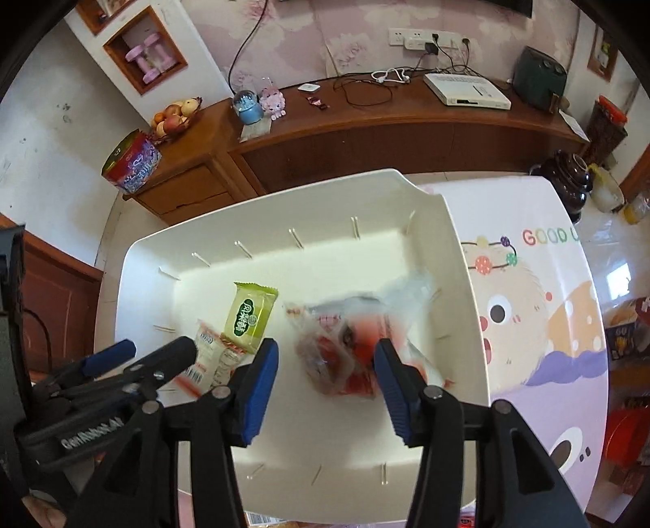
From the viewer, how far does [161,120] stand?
68.4 centimetres

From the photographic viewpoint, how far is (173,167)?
688mm

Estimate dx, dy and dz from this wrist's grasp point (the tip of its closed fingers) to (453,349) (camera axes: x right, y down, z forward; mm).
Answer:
(90, 13, 27)

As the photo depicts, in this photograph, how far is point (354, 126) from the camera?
0.75 metres

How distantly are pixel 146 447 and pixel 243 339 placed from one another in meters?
0.18

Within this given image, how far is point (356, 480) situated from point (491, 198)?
32.2cm

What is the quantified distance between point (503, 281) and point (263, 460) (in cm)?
30.2

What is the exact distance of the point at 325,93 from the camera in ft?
2.69

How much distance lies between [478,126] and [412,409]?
41.52 inches

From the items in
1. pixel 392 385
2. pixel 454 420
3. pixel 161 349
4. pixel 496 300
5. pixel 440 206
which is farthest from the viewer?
pixel 496 300

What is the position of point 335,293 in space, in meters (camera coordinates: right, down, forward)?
(0.009, 0.013, 0.236)

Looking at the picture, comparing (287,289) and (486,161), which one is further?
(486,161)

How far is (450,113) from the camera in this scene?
0.67 meters

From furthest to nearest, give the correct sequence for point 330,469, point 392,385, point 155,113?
1. point 155,113
2. point 330,469
3. point 392,385

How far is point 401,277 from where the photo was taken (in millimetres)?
227

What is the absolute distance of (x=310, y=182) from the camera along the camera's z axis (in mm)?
1074

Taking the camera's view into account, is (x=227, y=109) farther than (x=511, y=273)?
Yes

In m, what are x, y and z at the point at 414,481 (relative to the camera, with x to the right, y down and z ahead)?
(0.068, 0.157, 0.136)

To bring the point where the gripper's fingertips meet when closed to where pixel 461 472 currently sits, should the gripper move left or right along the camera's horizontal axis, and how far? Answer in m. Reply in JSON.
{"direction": "right", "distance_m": 0.033}

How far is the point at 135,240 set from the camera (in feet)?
4.40

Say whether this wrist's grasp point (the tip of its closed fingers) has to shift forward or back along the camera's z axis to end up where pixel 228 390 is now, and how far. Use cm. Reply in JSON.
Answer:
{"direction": "back", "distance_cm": 5.2}

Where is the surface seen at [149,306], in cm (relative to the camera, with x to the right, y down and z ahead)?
(-20.2, 3.1, 23.2)

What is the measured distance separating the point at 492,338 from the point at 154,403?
0.25 m

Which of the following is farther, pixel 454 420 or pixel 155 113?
pixel 155 113

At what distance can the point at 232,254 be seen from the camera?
25.7 cm

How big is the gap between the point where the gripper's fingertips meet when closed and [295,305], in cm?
11.6

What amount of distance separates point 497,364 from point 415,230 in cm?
15.2
